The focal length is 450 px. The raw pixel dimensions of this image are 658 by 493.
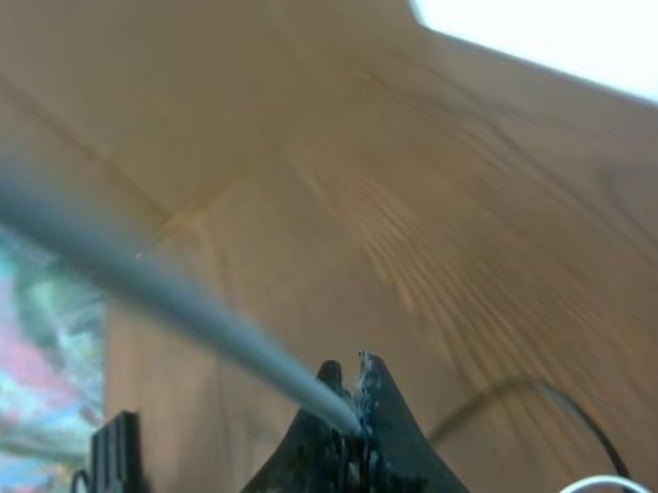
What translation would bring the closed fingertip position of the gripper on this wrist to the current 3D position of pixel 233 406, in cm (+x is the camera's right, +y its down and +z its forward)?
(-11.7, 15.8, 44.3)

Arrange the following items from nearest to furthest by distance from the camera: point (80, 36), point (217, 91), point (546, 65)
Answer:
point (546, 65) → point (80, 36) → point (217, 91)

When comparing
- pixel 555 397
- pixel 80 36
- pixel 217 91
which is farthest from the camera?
pixel 217 91

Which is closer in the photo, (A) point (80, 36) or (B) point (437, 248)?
(B) point (437, 248)

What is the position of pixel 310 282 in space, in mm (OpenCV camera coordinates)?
(-24, 48, 590)

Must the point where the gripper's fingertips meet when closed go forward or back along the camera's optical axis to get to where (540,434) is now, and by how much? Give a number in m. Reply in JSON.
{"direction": "forward", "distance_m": 0.253}

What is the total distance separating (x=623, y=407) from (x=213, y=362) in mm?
467

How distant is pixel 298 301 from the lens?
58.2cm

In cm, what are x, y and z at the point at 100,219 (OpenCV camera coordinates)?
(-42.3, -5.0, 83.4)

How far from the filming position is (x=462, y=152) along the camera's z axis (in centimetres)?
57.8

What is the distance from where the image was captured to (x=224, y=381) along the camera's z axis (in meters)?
0.569

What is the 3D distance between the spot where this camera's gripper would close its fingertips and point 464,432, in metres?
0.332

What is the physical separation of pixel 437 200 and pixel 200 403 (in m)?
0.395

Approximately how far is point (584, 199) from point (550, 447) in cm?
24.7

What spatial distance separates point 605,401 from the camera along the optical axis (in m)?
0.337

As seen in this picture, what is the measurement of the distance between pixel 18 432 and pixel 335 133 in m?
1.001

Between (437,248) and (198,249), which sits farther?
(198,249)

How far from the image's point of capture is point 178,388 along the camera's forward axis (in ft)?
1.997

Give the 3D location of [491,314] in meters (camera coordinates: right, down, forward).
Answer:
(0.159, 0.066, 0.429)

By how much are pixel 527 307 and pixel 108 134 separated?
700 millimetres

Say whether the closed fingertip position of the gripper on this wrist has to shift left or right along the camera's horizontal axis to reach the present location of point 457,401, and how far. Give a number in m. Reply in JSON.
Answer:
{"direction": "right", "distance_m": 0.114}

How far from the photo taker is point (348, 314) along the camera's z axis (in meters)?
0.525

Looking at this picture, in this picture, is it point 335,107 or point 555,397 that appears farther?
point 335,107

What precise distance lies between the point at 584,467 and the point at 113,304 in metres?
0.788

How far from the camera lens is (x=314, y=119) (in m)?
0.839

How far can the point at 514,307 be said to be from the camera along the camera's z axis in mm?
420

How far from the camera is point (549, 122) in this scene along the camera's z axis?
20.85 inches
